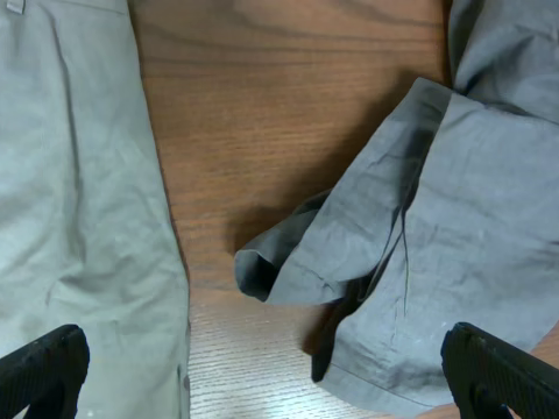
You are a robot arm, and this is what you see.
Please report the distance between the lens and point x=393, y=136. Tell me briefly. Depth: 0.303 m.
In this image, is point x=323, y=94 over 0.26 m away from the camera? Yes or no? yes
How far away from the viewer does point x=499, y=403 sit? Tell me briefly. Close to 0.081 m.
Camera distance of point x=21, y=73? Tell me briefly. About 0.267 m.
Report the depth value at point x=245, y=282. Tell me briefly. Point x=245, y=282 sits about 0.284 m away.
